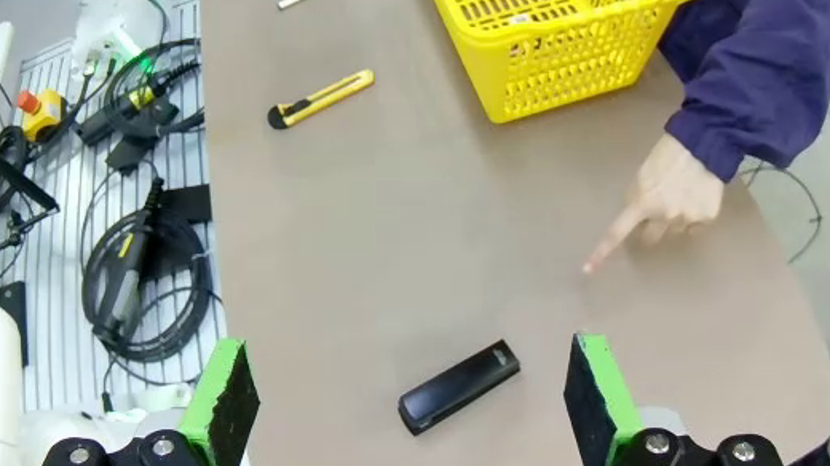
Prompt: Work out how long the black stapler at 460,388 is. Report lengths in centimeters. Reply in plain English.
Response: A ruler laid along the black stapler at 460,388 would read about 11.9cm.

